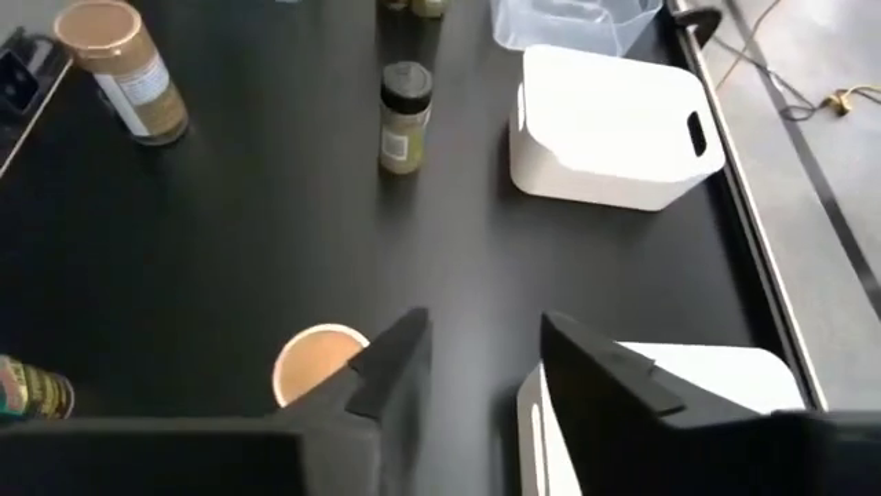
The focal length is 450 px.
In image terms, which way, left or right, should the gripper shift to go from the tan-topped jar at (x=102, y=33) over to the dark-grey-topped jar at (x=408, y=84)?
right
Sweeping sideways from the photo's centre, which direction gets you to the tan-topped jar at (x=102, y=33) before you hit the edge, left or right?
left
